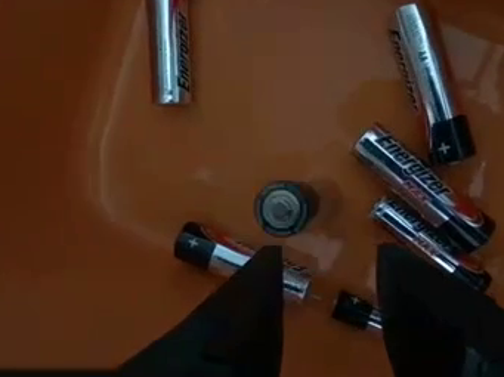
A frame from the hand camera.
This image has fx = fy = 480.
I'm about to grab the silvery battery at pixel <448, 210>. How wide is it?
Answer: 1.2 centimetres.
